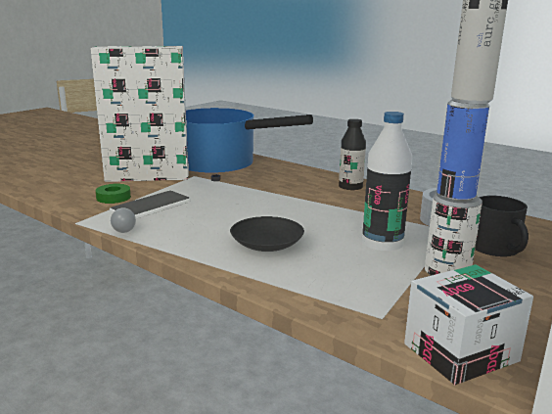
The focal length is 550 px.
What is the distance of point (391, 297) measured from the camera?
75.6 centimetres

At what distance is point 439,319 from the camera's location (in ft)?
1.936

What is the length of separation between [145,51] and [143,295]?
157.4 centimetres

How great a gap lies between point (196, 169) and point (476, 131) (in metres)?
0.721

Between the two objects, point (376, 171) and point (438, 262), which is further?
point (376, 171)

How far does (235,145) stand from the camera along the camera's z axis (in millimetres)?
1280

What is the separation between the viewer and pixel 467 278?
63.0 cm

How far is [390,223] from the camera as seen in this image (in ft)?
2.880

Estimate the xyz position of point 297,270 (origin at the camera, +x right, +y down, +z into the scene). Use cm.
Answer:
(3.1, 9.5, 82.5)

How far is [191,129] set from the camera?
1255 millimetres

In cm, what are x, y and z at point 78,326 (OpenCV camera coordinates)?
(-80.7, 48.9, 223.9)

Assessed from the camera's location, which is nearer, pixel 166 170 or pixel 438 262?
pixel 438 262

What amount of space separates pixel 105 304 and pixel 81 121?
0.939m

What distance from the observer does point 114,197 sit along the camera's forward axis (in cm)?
108.2

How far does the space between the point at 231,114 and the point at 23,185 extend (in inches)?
20.90

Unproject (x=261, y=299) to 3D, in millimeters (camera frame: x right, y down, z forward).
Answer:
(-19, 126, 745)

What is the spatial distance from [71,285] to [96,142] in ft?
4.066

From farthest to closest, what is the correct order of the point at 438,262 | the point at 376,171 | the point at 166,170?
the point at 166,170
the point at 376,171
the point at 438,262

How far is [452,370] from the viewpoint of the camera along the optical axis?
584mm

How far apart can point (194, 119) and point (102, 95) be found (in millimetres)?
312

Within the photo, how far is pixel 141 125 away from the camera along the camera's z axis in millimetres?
1174

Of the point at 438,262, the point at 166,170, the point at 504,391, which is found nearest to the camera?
the point at 504,391
